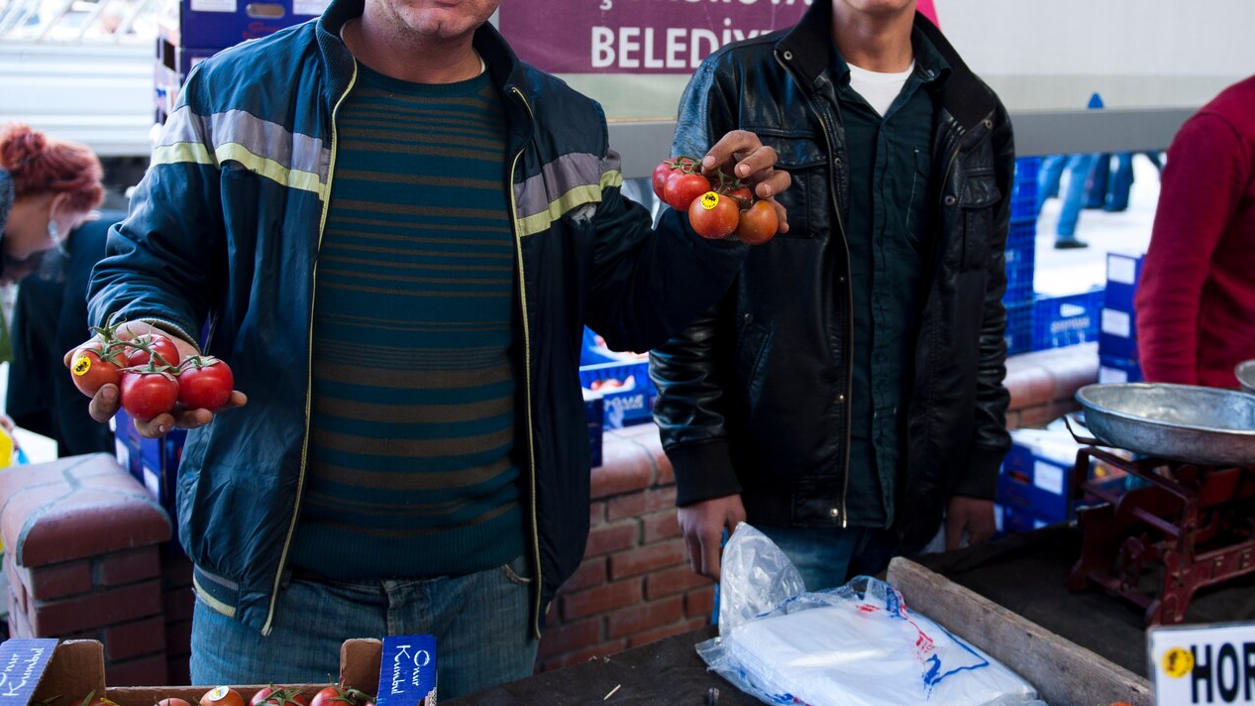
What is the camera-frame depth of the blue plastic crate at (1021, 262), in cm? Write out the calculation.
Edges: (1021, 226), (1019, 302)
Actual size across the line of sight ≈ 30.0 cm
Size in the image = √((1021 - 1019)² + (302 - 226)²) = 76 px
Focal length ≈ 1220 px
Depth = focal length × actual size / size in the image = 1220 × 30.0 / 76 = 481.6 cm
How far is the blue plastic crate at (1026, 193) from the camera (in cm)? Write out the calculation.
Edges: (1028, 156), (1025, 222)
Actual size across the line of sight ≈ 26.0 cm
Size in the image = √((1028 - 1025)² + (222 - 156)²) = 66 px
Depth = focal length × actual size / size in the image = 1220 × 26.0 / 66 = 480.6 cm
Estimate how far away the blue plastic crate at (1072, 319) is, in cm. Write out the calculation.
Edges: (1031, 319), (1101, 319)
Actual size across the line of sight ≈ 29.2 cm
Size in the image = 1101 - 1031 = 70 px
Depth = focal length × actual size / size in the image = 1220 × 29.2 / 70 = 508.9 cm
